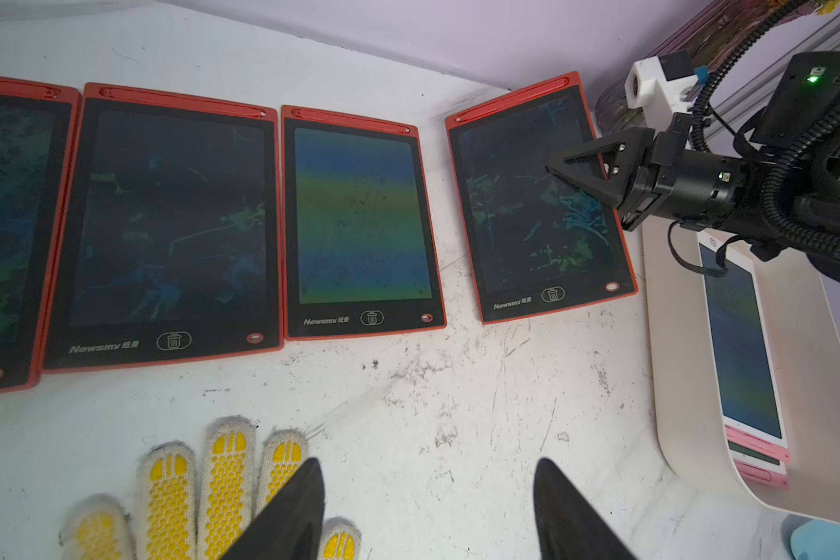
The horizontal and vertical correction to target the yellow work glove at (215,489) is 15 centimeters to the left and 12 centimeters down.
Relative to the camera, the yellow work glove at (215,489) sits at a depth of 22 centimeters.
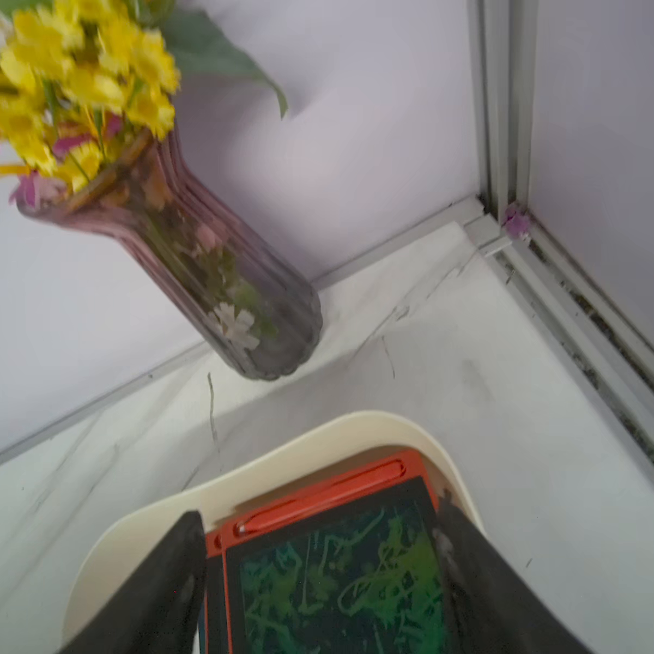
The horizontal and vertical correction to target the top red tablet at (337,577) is 1 centimeter to the right and 14 centimeters down.
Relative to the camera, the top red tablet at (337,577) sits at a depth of 22 centimeters.
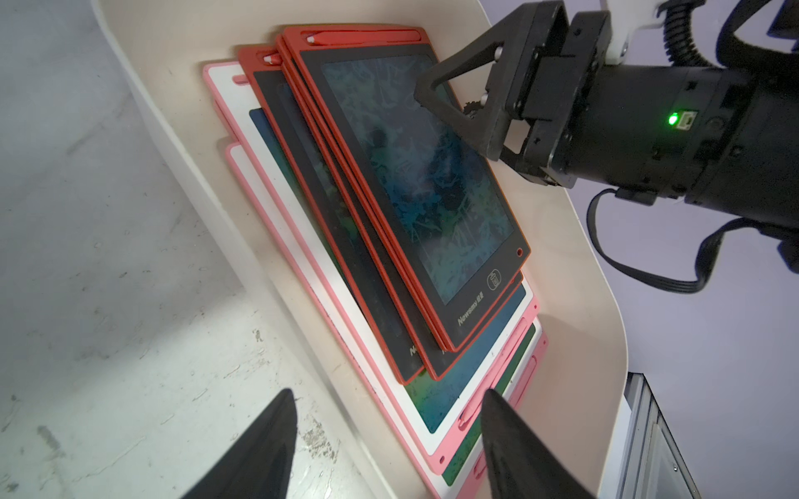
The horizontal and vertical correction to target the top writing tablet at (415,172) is 2 centimeters to the right and 4 centimeters up.
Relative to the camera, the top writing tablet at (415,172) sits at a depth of 20 centimeters.
